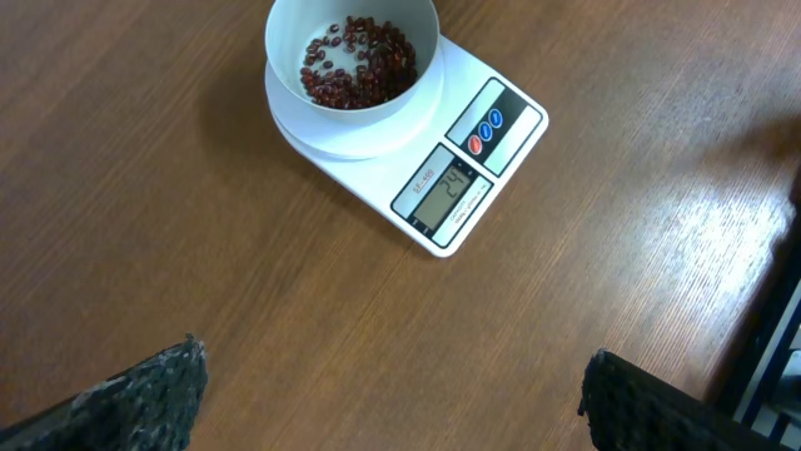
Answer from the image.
What's the sideways correction so the jaws line up with the bowl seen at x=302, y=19? Give it in inches. Round it. Tell me briefly. -> About 3 in left, I think.
remaining TCP advance to the bowl? Give it in inches. Round it. Tell me briefly. -> About 11 in, forward only.
Give the along-axis distance from the fingertip plane to the scale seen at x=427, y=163. Give it in inches. Round it. Tell me briefly. -> Close to 10 in.
Operator check: the scale left or right of TCP? Tell me briefly. -> Right.
